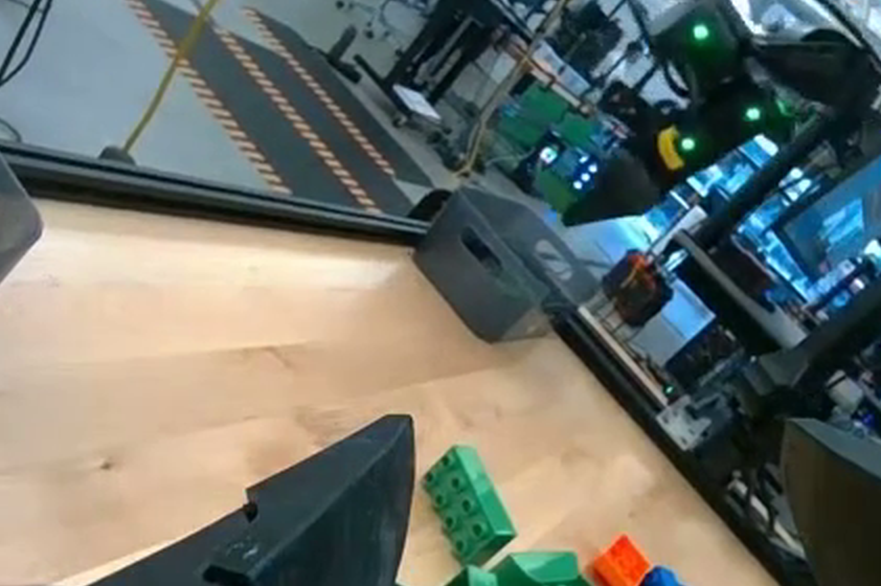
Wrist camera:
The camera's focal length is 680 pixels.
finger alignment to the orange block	0.048 m to the right, then 0.256 m down
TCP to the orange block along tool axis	0.292 m
